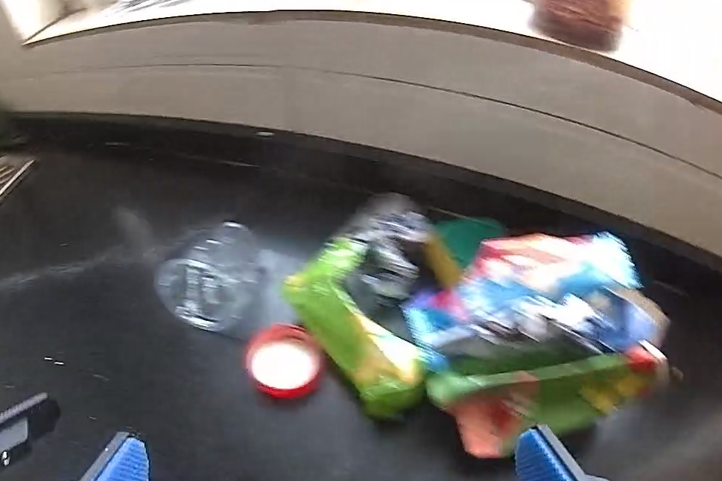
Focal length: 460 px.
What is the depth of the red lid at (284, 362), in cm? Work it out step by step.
Real size: about 5.8 cm
Endpoints: (265, 328), (304, 397)
Size in pixels = sqrt((304 - 265)^2 + (397 - 328)^2) = 79 px
Distance = focal length * real size / size in pixels = 460 * 5.8 / 79 = 33.8 cm
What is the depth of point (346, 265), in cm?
31.7
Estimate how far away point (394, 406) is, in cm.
27.4
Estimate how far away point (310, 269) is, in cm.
32.2
